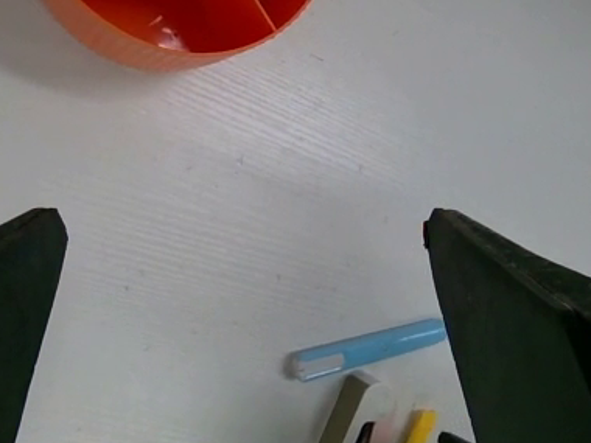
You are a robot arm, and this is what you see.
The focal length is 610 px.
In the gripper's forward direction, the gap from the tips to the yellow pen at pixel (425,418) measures 1.7 in.
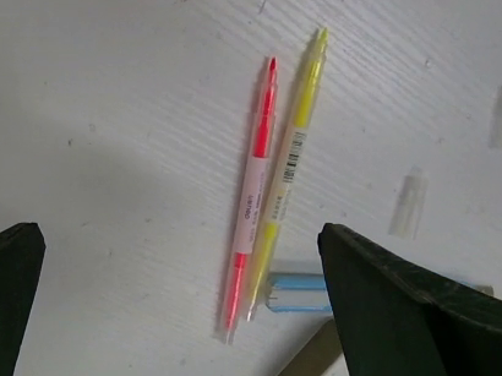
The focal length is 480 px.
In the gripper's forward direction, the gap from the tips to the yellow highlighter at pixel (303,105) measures 3.4 in.
